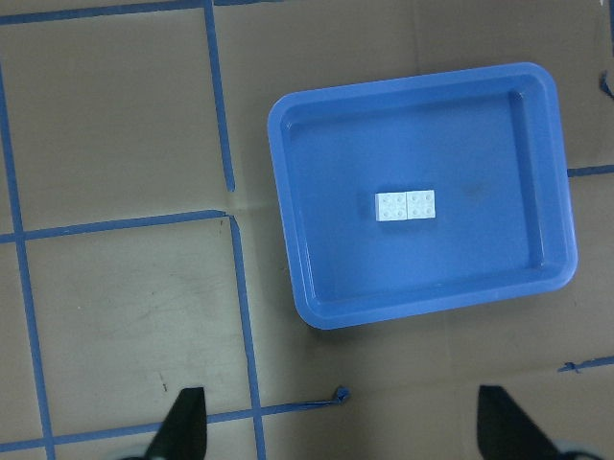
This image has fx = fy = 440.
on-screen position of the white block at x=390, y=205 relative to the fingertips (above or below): Above
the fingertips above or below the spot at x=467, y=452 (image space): Above
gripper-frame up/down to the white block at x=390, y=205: 50 mm up
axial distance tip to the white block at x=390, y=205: 356 mm
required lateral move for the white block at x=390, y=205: Right
